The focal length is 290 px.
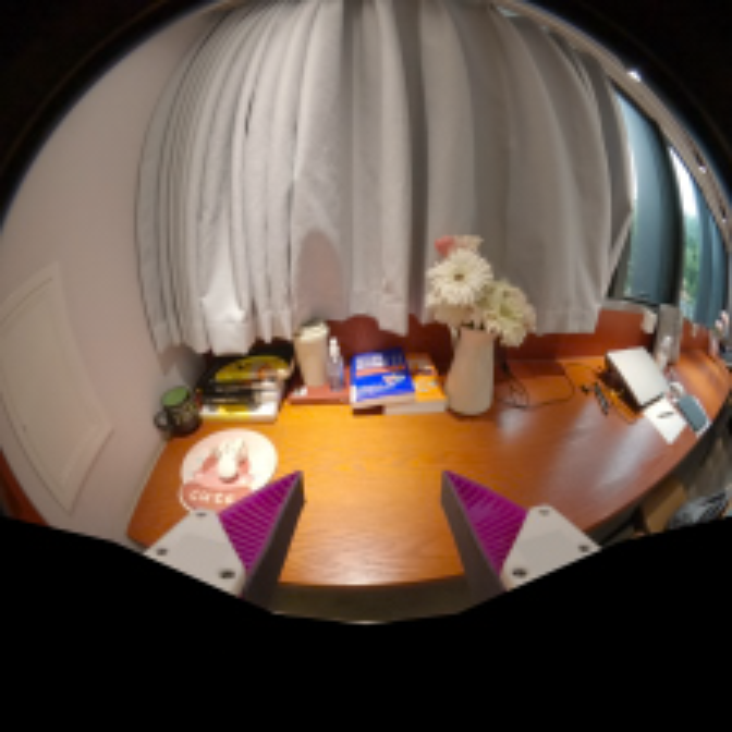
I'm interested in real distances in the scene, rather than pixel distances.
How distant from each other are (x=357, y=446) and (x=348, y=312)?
0.327m

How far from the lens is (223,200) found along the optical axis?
44.5 centimetres

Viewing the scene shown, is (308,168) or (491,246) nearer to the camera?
(308,168)

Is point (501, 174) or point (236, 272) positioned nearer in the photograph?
point (236, 272)

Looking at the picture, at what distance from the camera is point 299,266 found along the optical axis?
0.542 metres

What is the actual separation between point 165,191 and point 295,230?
35.3 centimetres

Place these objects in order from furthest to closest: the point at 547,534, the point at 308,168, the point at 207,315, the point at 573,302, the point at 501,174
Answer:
1. the point at 573,302
2. the point at 501,174
3. the point at 207,315
4. the point at 308,168
5. the point at 547,534

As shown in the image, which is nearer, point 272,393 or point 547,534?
point 547,534

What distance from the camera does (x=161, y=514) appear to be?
396 mm

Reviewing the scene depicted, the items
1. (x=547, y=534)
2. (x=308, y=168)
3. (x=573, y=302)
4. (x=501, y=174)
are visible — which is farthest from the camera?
(x=573, y=302)

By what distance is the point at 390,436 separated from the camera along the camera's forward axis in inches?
23.78

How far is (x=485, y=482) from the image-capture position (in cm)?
47.8

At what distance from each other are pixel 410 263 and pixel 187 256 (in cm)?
45.3

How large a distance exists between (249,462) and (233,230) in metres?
0.463

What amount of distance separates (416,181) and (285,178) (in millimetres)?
279

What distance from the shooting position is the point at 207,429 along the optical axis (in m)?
0.621

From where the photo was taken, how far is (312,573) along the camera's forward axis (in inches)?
13.51

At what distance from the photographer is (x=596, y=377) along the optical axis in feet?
2.419

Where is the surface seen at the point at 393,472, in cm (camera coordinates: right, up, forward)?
(5.2, -20.5, 51.9)

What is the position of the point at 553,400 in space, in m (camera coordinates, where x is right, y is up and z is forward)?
(0.519, -0.097, 0.665)

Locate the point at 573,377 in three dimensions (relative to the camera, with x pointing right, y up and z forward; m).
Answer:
(0.672, -0.040, 0.749)

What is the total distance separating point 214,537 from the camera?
0.261 feet

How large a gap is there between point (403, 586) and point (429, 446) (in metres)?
0.303
